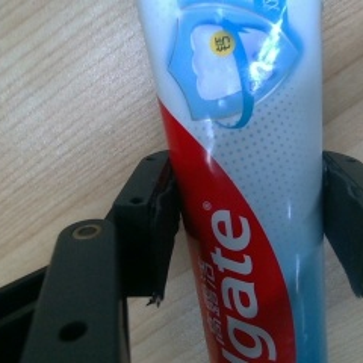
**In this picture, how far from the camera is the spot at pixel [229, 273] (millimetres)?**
77

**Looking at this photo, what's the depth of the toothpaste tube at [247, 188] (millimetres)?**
71

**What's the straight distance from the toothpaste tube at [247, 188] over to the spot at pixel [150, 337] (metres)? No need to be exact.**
0.09

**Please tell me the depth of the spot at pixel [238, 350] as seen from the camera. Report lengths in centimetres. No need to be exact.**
8

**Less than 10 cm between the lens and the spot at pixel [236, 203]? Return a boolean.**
True

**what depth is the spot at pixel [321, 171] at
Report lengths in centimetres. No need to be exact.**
8

